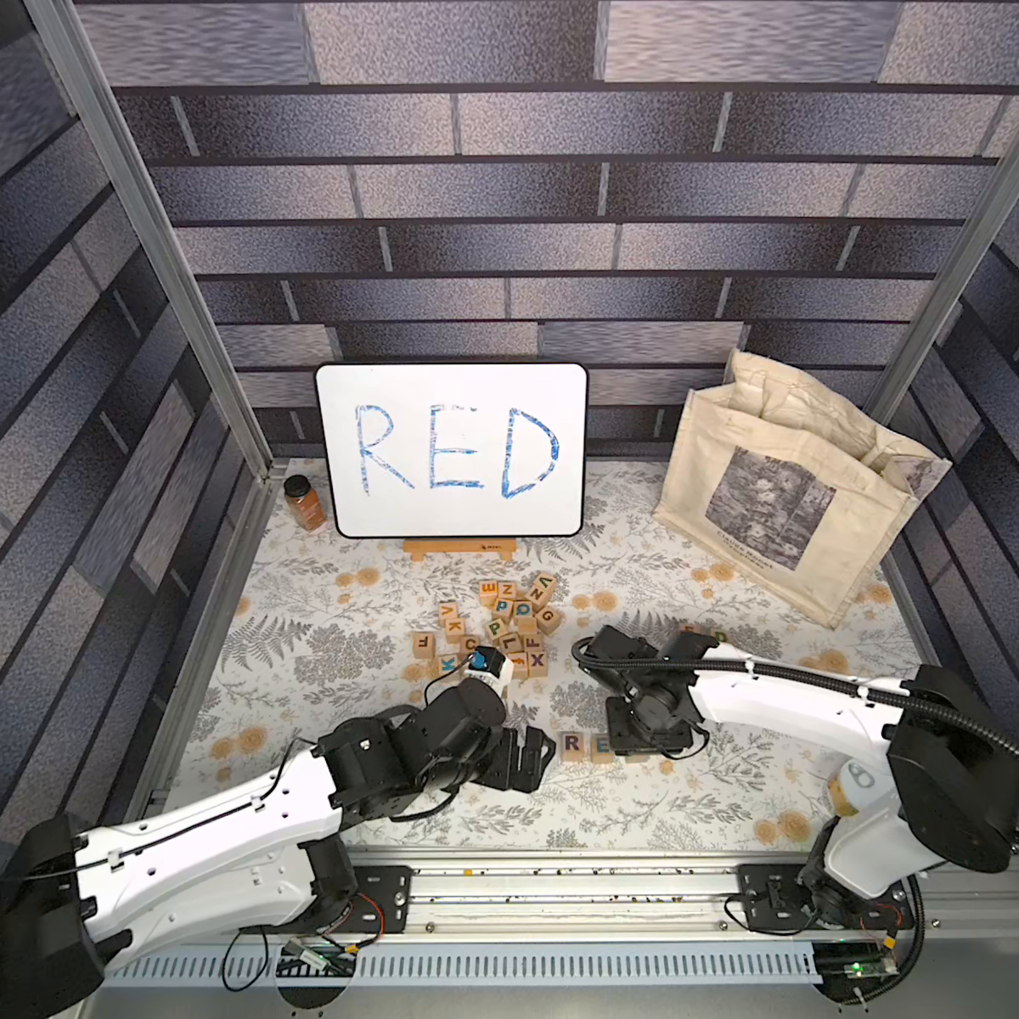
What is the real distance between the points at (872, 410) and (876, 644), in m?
0.447
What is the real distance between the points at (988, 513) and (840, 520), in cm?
23.6
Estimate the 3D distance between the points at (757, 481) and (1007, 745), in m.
0.577
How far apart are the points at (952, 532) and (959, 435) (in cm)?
15.5
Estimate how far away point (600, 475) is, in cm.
121.6
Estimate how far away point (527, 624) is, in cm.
97.2
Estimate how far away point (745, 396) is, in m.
1.003
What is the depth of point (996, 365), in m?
0.887
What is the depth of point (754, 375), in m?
0.978
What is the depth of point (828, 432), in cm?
95.3
